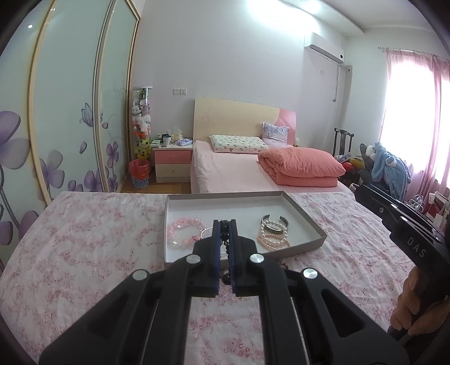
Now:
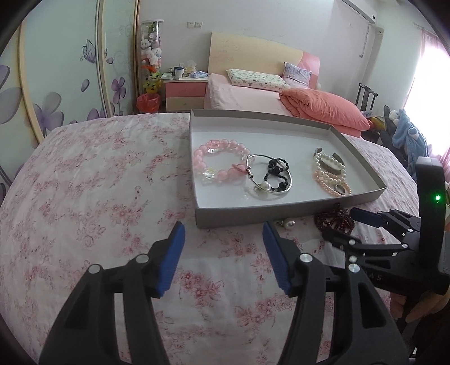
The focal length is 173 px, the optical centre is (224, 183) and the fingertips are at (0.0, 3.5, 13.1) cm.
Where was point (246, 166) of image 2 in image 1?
[200, 237]
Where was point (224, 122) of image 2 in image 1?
[193, 203]
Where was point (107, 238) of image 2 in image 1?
[113, 277]
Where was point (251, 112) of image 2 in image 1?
[213, 193]
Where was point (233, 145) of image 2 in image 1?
[195, 221]
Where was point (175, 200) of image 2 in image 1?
[155, 258]
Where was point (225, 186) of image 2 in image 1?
[187, 250]
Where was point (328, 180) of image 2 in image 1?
[269, 239]
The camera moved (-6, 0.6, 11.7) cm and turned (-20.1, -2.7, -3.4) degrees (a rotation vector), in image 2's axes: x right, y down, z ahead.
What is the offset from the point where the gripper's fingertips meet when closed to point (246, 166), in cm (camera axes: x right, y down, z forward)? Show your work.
In image 1: (200, 237)
Lens distortion: small
Without the rotation = (200, 237) rotated by (20.1, 2.7, 3.4) degrees = (208, 173)
Parallax in x = 208 - 246 = -38 px
Pixels from centre = 208 - 224 = -16 px
Depth = (focal length · move right - pixels from centre · move ahead) / parallax = (173 · (-6) - (-16) · 11.7) / (-38) = (-1038 - (-187.2)) / (-38) = -850.8 / (-38) = 22.4 cm
Right of the camera = (x - centre x) · depth / focal length = (246 - 224) · 22.4 / 173 = 2.8 cm
Down from the camera = (y - centre y) · depth / focal length = (166 - 183) · 22.4 / 173 = -2.2 cm
From the fingertips = (right, down, depth) - fingertips = (2.8, -2.2, 22.4) - (0.0, 3.5, 13.1) = (2.8, -5.7, 9.3) cm
Is that point where the fingertips would close? no
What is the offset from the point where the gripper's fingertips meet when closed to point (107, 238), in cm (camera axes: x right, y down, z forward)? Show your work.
In image 1: (113, 277)
Lens distortion: too large to triangulate
Depth ≈ 14.1 cm
Right of the camera ≈ -11.9 cm
Down from the camera ≈ 5.7 cm
From the fingertips = (right, down, depth) - fingertips = (-11.9, 5.7, 14.1) - (0.0, 3.5, 13.1) = (-11.9, 2.2, 1.0) cm
Is that point where the fingertips would close? no
